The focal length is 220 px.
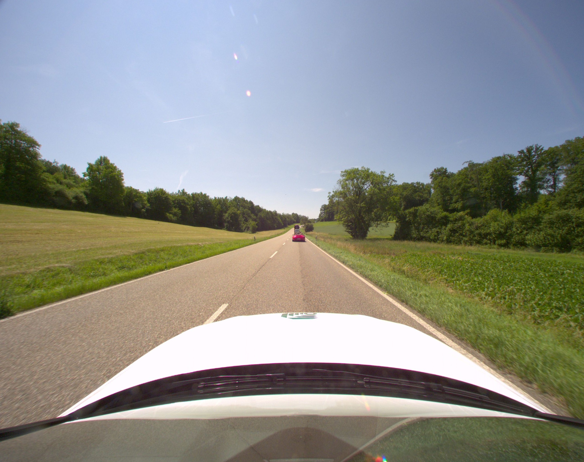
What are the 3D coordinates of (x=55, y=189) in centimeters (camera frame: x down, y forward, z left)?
(-848, 4657, 5119)

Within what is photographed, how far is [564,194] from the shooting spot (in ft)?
247

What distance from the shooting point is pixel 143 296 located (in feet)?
16.9

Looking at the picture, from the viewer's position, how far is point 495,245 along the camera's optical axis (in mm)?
39113

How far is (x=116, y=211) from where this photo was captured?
7202 centimetres

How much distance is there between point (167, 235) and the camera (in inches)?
885

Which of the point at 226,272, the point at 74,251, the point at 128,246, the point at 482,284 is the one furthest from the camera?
the point at 128,246

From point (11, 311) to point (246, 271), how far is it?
5.36 m

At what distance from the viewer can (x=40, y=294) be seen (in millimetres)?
5042

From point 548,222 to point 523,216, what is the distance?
10.6 ft

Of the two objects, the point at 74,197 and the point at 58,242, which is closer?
the point at 58,242

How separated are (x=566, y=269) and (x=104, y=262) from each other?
30591mm

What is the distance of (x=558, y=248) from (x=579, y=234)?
2.80 metres

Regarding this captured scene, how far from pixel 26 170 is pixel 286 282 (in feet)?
209

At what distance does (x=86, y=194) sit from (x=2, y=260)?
71837 millimetres

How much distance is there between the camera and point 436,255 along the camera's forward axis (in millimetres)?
25560

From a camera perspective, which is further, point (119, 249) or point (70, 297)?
point (119, 249)

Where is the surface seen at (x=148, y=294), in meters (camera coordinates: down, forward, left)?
(1.53, 5.24, 3.53)

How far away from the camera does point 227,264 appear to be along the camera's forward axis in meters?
9.97

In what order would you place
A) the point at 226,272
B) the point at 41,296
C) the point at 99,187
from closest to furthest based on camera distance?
the point at 41,296, the point at 226,272, the point at 99,187

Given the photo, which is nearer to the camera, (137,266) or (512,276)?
(137,266)

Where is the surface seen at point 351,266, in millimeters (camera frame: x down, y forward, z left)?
(1543, 9187, -2328)

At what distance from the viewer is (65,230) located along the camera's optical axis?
16.9 m
